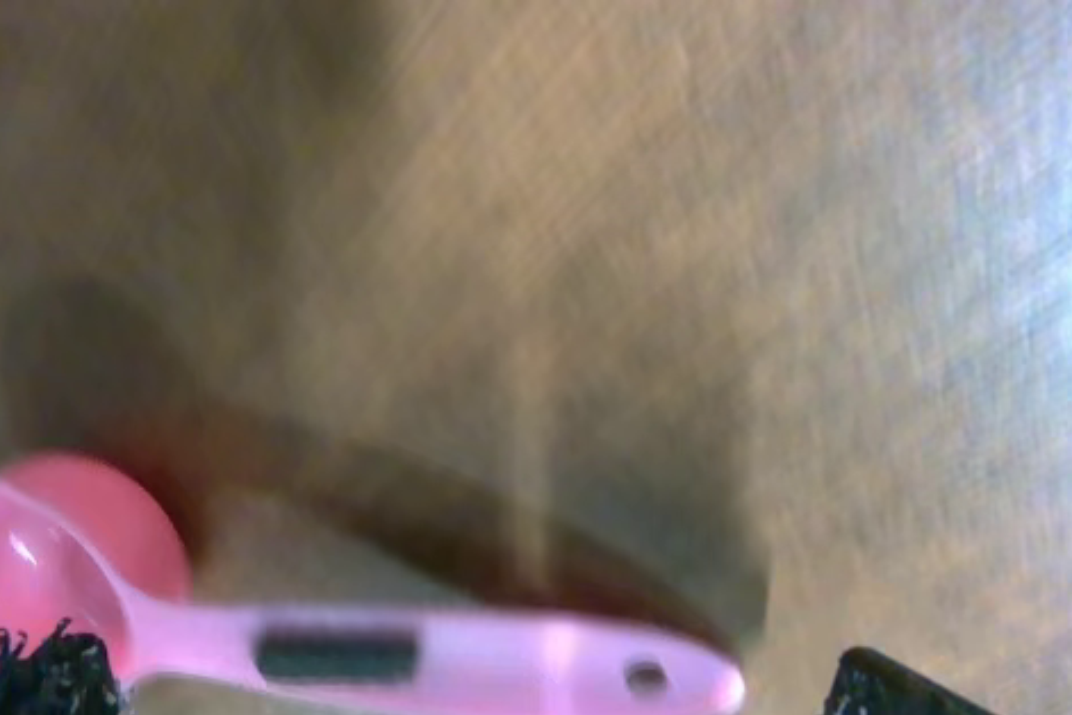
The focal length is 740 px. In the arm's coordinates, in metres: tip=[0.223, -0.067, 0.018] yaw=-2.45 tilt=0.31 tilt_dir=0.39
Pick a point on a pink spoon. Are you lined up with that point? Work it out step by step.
Pink spoon: pixel (42, 545)
Where the gripper would land: (532, 563)
Offset right in the image ≈ -0.092 m
Offset up in the image ≈ -0.007 m (measured parallel to the ground, though from here the point appears above the landing spot)
Image right, in the arm's axes = (cos(yaw), sin(yaw)) = (cos(-2.45), sin(-2.45)) = (-0.770, -0.638)
Image up, in the arm's axes = (-sin(yaw), cos(yaw)) = (0.638, -0.770)
Move = offset right × image right + offset up × image up = -0.092 × (-0.770, -0.638) + (-0.007) × (0.638, -0.770) = (0.066, 0.064) m
New position = tip + move = (0.223, -0.067) + (0.066, 0.064) = (0.289, -0.003) m
Length of the move = √(0.066² + 0.064²) = 0.092 m
Lined up (within 0.02 m)? 0.092 ≥ 0.02, so no
